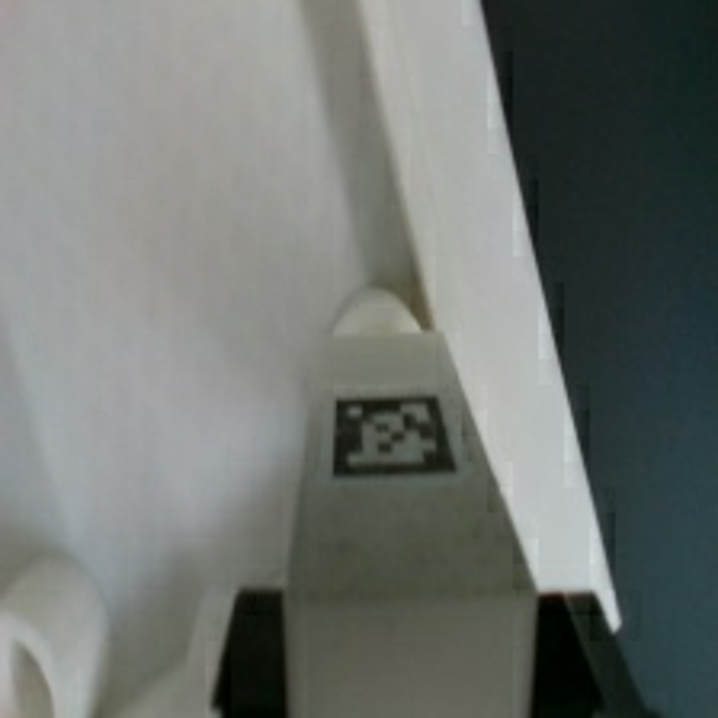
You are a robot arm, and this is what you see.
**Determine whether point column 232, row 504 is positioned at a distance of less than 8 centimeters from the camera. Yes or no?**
No

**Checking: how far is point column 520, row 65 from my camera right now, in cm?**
Looks like 15.2 centimeters.

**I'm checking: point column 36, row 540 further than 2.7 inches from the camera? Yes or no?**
Yes

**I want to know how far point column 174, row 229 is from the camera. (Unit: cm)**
Somewhere near 15.6 centimeters.

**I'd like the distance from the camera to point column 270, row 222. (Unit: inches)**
It's 6.1 inches away.

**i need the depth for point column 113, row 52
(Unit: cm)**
That's 15.3 centimeters.

